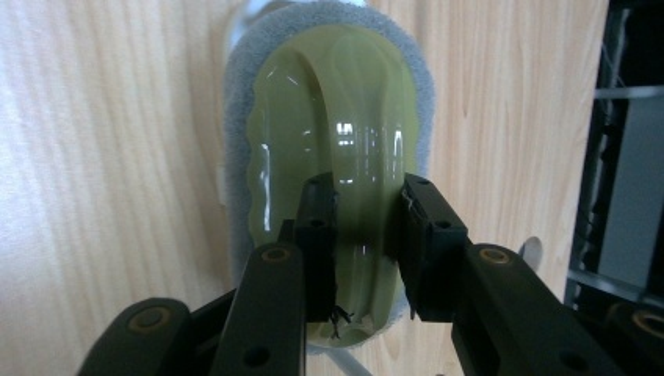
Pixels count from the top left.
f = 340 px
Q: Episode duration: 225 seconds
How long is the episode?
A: The episode is 225 seconds long.
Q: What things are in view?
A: A green-handled scrubber with a grey pad, a black gripper, a wood-grain surface, and parts of some metallic and white objects are in view.
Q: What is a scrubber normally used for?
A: It is normally used for scrubbing surfaces clean.
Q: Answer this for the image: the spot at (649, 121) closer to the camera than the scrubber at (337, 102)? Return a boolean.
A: false
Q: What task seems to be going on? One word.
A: Grasping
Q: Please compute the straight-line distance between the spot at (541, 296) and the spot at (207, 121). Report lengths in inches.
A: 5.1 inches
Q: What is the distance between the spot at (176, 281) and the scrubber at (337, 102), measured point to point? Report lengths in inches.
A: 4.3 inches
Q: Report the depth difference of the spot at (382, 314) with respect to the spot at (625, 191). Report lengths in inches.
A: -46.6 inches
